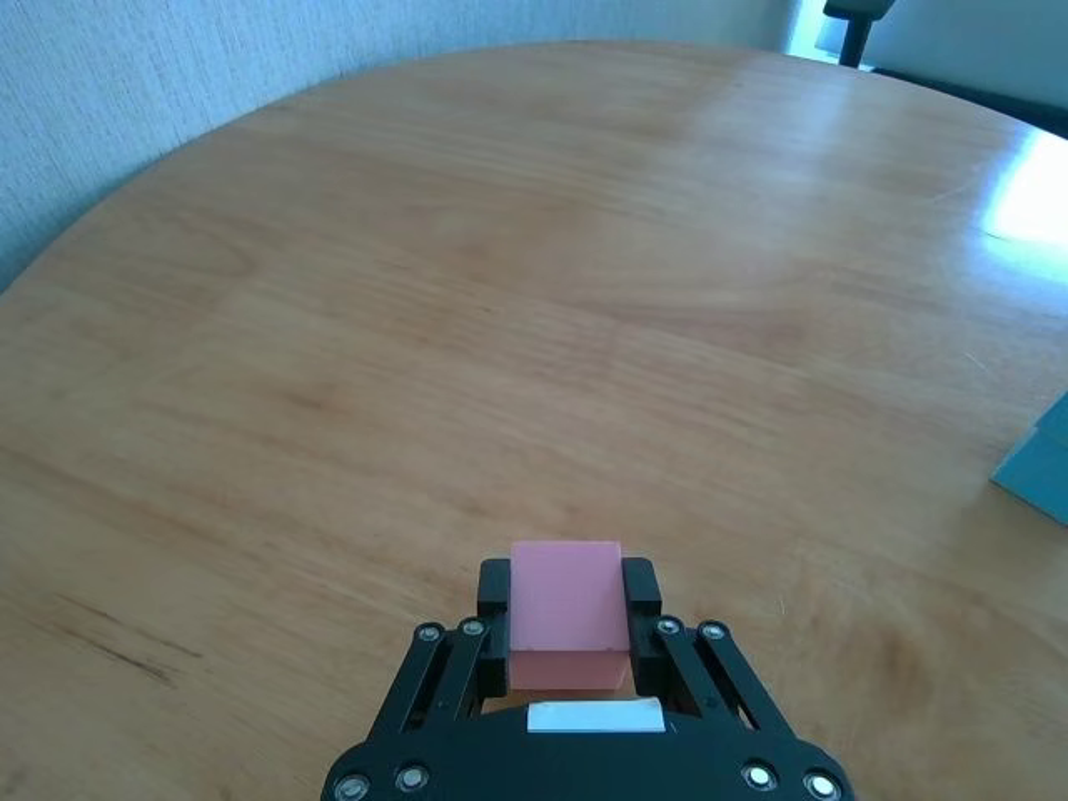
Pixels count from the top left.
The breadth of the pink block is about 2.9 centimetres.
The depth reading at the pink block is 16.5 centimetres.
